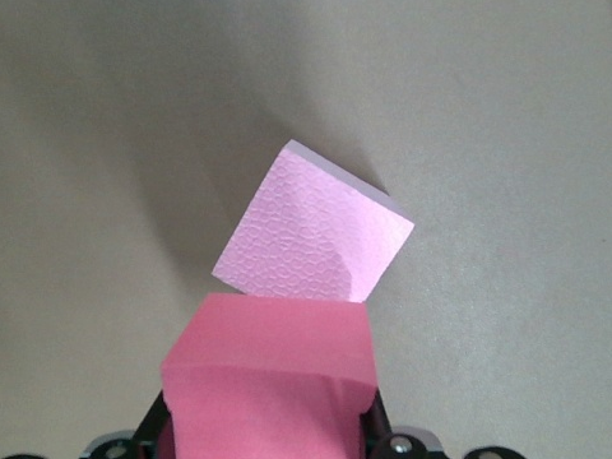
Find the real distance, not the image one, between pixel column 514, row 339 and the pink block at pixel column 315, row 240. (in centimetres) Number only. 14.1
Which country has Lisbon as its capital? Lisbon is the capital of Portugal.
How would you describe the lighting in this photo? Fairly dim, with soft shadows
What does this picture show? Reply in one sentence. A light pink block with a bumpy textured face lies on a plain grey surface, just beyond a pinkish-red block-like piece between black gripper parts.
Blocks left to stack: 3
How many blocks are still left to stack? There are 3 blocks left to stack.
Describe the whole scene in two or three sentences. A light pink block with a pebbled texture sits at an angle on a plain greyish surface, with a soft shadow to its upper left. In front of it, at the bottom of the view, is a smoother pinkish-red block-like piece. Black mechanical parts with visible screws flank it along the bottom edge.
Tell me the distance from the camera to pixel column 278, row 408. (in centimetres) Number only. 13.1
Please tell me the depth of pixel column 546, row 450 as seen from the camera. (in centimetres) Number only. 27.8
